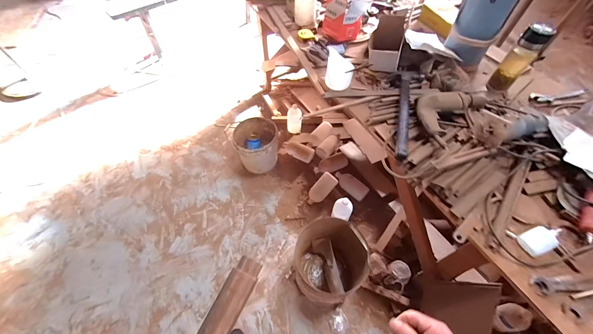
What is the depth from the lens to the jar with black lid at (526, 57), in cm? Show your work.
Edges: (548, 23), (495, 92)
Real span parallel to the image plane: about 30.4 cm
Apparent span = sqrt((548 - 495)^2 + (92 - 23)^2) = 87 px
Focal length: about 250 px
Distance = focal length * real span / apparent span = 250 * 30.4 / 87 = 87.4 cm
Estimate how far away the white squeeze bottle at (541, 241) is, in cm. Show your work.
Edges: (522, 248), (561, 229)
Real span parallel to the image plane: about 11.1 cm
Apparent span = sqrt((561 - 522)^2 + (248 - 229)^2) = 43 px
Distance = focal length * real span / apparent span = 250 * 11.1 / 43 = 64.5 cm
